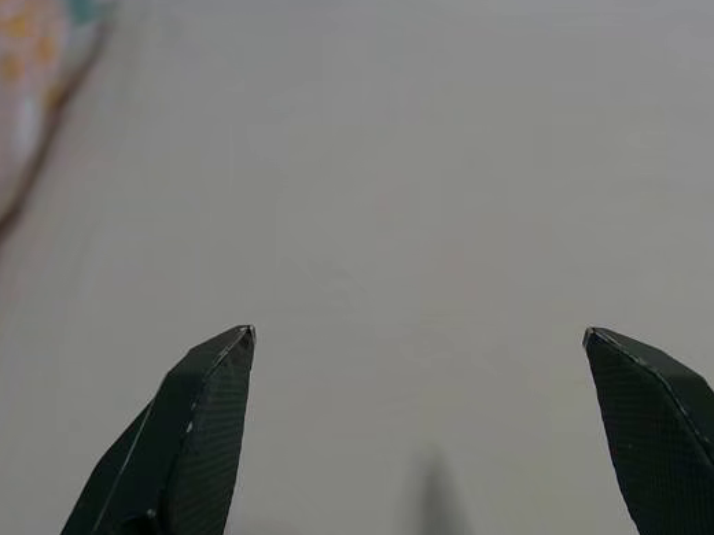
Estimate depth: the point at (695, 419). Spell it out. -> Seven centimetres.
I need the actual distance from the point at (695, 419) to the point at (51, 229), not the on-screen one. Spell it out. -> Twenty-nine centimetres.
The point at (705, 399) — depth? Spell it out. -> Eight centimetres.
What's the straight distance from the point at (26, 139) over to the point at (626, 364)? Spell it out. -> Thirty-three centimetres.
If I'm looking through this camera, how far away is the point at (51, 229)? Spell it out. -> Twenty-eight centimetres.
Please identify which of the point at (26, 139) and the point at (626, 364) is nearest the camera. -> The point at (626, 364).
